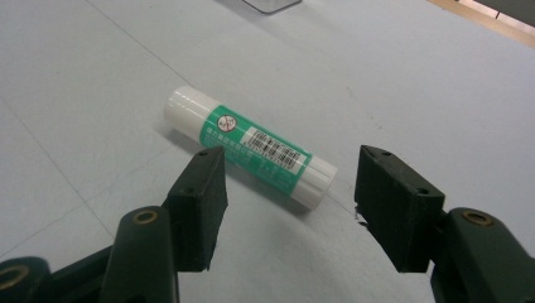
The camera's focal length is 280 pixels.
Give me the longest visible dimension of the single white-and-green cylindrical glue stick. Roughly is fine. Roughly 97 mm.
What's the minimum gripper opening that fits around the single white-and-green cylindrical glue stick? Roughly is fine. Somewhere near 23 mm.
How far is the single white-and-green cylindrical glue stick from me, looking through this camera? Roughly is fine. The camera is 138 mm from the single white-and-green cylindrical glue stick.
